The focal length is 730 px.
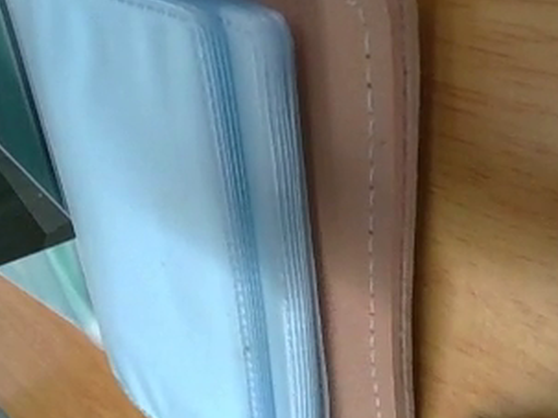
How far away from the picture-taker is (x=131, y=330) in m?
0.139

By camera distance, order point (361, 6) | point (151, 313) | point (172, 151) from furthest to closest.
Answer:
point (151, 313)
point (172, 151)
point (361, 6)

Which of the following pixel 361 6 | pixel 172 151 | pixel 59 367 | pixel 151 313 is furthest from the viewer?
pixel 59 367

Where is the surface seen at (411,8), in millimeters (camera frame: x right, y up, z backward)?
(12, 19, -70)

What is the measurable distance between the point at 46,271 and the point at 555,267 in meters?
0.122

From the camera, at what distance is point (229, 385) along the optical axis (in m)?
0.116

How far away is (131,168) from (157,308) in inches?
1.13

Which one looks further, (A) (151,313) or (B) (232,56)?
(A) (151,313)

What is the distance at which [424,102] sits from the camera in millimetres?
77

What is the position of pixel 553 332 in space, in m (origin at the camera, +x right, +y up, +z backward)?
(0.029, -0.013, -0.078)

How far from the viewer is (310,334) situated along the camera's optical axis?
0.095 metres

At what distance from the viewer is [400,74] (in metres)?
0.072

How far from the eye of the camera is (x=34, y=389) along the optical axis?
11.30 inches

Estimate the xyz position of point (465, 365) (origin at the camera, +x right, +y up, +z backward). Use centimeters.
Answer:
(2.3, -1.9, -9.0)

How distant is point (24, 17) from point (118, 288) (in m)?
0.051

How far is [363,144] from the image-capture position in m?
0.078

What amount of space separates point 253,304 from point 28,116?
0.208 feet

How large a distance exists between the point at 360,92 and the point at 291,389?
4.7cm

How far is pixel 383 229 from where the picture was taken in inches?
3.18

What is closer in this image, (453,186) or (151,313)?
(453,186)

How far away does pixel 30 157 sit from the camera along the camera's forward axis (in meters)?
0.140

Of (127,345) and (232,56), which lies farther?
(127,345)
